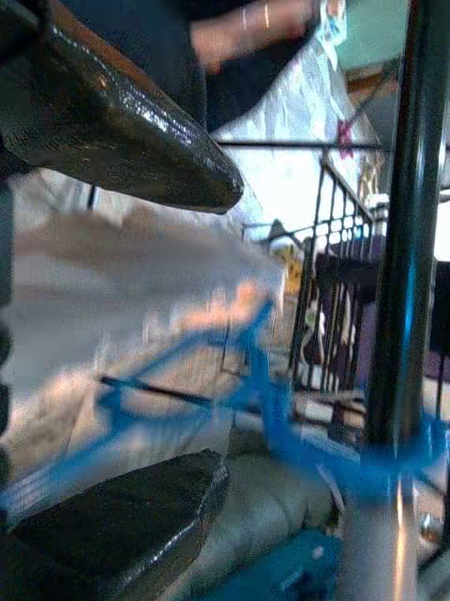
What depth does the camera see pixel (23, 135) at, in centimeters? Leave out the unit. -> 6.6
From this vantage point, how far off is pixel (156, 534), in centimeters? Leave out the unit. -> 6.9
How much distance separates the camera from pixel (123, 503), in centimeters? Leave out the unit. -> 8.0
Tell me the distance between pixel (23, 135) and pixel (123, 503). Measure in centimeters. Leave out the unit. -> 7.5
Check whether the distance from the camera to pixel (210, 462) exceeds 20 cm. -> no
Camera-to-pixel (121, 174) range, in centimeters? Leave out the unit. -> 7.8
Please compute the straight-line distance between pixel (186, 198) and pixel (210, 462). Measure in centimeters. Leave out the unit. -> 6.7
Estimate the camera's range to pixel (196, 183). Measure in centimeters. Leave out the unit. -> 8.1
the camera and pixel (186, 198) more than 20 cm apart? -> no
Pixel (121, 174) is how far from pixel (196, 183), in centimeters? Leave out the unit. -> 1.5
